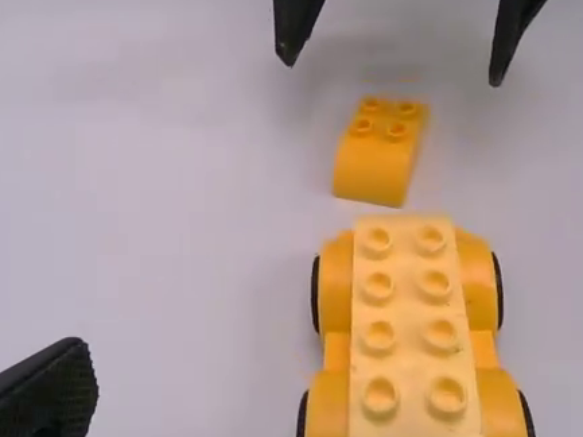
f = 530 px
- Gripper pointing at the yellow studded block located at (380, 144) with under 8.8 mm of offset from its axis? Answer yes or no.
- no
